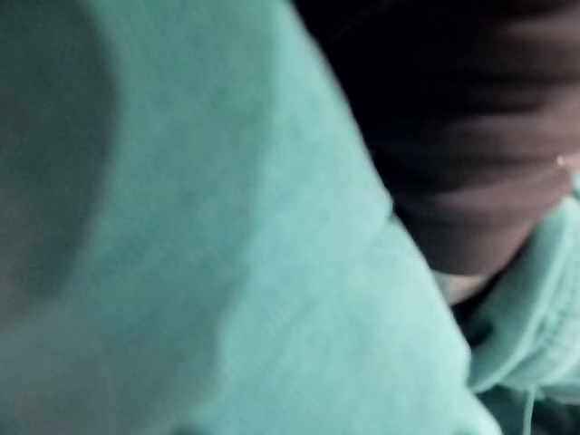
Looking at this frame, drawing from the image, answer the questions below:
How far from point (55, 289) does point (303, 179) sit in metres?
0.050

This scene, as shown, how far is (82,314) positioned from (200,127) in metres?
0.041

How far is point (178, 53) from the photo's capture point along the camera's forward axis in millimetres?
49

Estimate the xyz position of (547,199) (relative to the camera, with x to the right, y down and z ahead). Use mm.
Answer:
(56, -6, 62)

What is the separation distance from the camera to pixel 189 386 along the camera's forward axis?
0.173 ft

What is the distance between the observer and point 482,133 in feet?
0.199

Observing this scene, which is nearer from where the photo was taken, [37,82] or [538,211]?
[37,82]

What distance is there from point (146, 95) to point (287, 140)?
27 mm

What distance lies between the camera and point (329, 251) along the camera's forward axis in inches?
2.38

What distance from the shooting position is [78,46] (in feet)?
0.148

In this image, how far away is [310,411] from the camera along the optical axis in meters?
0.060

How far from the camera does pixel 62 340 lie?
0.050 metres

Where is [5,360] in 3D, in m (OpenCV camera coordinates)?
(-0.051, 0.024, 0.047)

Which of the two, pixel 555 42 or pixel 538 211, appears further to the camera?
pixel 538 211

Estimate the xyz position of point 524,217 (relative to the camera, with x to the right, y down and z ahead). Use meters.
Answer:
(0.058, -0.002, 0.070)

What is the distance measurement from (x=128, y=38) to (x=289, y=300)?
2.19 inches

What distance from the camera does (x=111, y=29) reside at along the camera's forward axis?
4.5cm

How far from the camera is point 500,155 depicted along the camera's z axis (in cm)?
6.1

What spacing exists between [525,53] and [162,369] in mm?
87

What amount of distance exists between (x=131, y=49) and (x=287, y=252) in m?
0.045
